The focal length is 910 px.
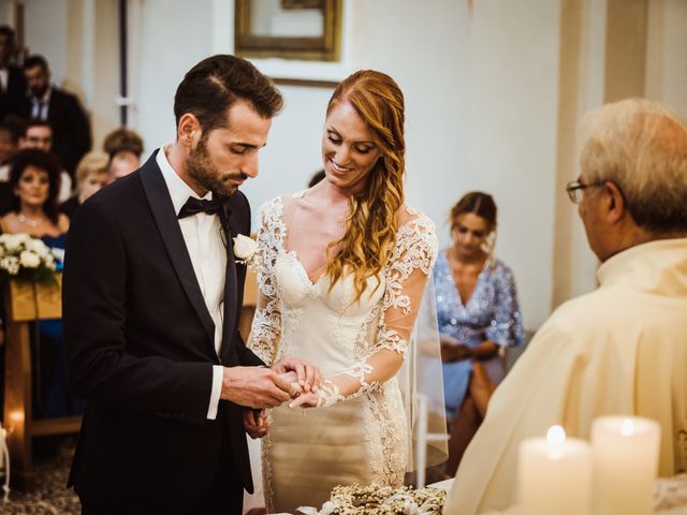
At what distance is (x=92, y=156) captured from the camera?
6.77 meters

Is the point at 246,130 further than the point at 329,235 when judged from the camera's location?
No

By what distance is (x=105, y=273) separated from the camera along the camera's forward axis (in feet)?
6.50

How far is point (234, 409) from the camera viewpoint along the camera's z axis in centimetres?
227

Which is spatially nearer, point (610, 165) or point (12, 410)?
point (610, 165)

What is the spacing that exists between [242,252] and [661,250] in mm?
1007

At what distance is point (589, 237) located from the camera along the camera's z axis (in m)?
1.78

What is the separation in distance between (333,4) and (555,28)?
1801 millimetres

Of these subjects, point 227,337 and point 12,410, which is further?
point 12,410

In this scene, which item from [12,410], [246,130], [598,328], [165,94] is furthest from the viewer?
[165,94]

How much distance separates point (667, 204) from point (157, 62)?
6612mm

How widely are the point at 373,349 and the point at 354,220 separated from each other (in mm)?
384

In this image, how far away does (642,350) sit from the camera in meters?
1.64

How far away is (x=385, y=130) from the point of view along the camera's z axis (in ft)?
8.46

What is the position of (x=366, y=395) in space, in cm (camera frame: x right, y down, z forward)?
(7, 42, 275)

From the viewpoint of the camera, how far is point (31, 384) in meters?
5.21

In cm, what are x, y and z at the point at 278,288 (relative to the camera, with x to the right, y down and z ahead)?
(-19, 9, 273)

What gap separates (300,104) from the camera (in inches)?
259

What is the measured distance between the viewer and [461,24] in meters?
6.14

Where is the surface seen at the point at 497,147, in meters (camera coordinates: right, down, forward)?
(0.94, -0.67, 5.57)

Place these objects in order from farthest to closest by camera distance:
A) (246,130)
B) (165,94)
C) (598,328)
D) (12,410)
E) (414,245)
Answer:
(165,94)
(12,410)
(414,245)
(246,130)
(598,328)

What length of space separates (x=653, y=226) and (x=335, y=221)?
3.90 ft

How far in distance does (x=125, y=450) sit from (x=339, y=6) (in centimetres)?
481
